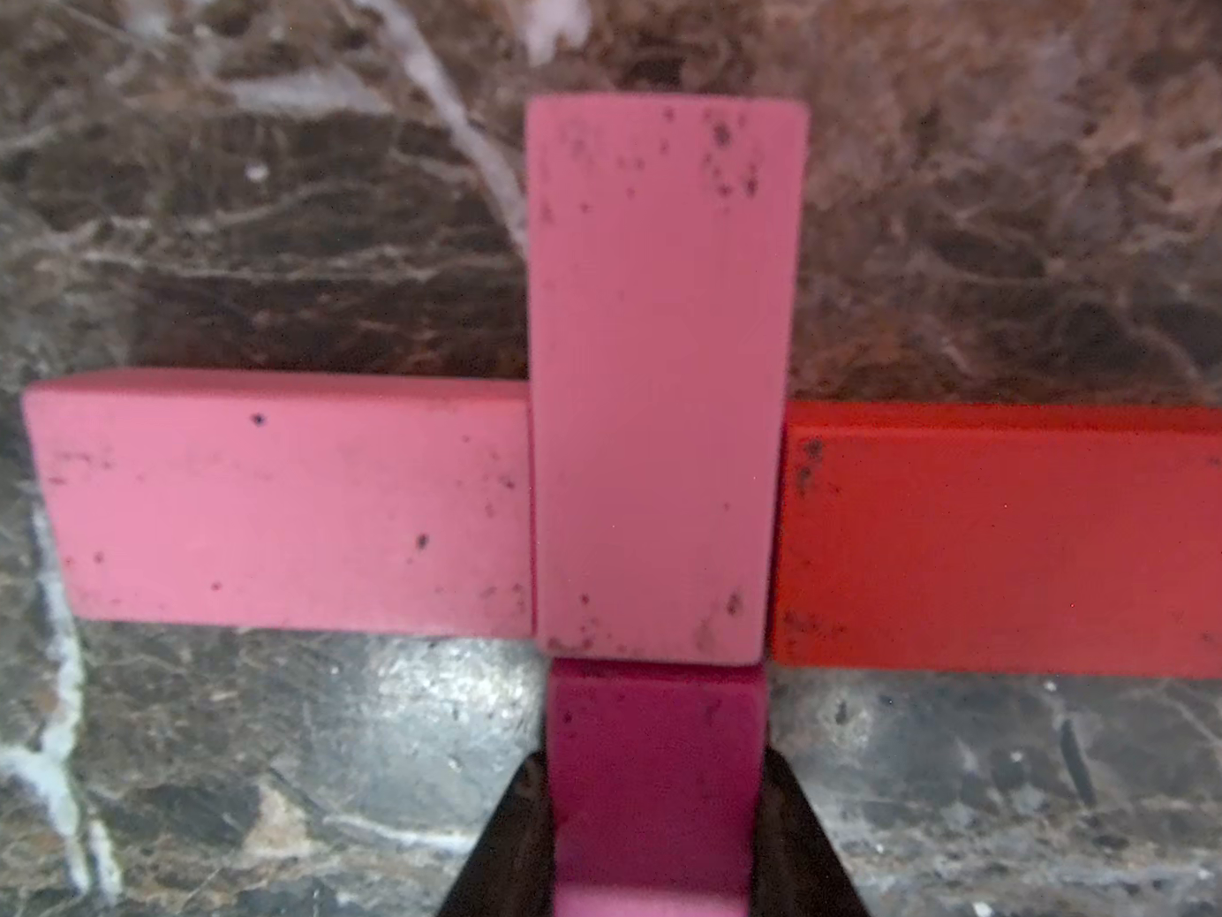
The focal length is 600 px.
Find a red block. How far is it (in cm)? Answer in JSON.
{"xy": [1035, 535], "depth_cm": 6.9}
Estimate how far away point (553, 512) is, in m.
0.071
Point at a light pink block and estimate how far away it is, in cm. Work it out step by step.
Location: (664, 379)
Endpoints: (530, 370), (786, 384)
Apparent size = √((786 − 530)² + (384 − 370)²) = 256 px
Actual size ≈ 2.9 cm
Distance from the camera = focal length × actual size / apparent size = 600 × 2.9 / 256 = 6.8 cm
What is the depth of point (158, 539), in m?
0.073
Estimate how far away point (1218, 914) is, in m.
0.101
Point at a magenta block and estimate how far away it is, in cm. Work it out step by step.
Location: (652, 719)
Endpoints: (551, 806), (755, 811)
Apparent size = √((755 − 551)² + (811 − 806)²) = 204 px
Actual size ≈ 2.8 cm
Distance from the camera = focal length × actual size / apparent size = 600 × 2.8 / 204 = 8.2 cm
